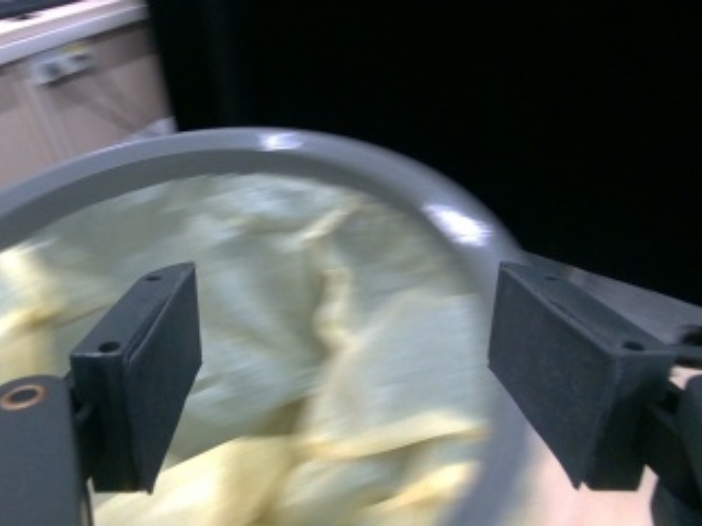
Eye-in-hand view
the crumpled bag located at x=284, y=288 distance to camera: 25.9 centimeters
range to point x=108, y=104: 151.4 centimeters
point x=626, y=450 depth estimate: 7.5 centimeters
direct distance point x=621, y=286–the crumpled bag located at x=284, y=288: 143.2 centimeters
point x=363, y=40 z-depth: 126.1 centimeters
camera depth of point x=593, y=253: 137.8 centimeters
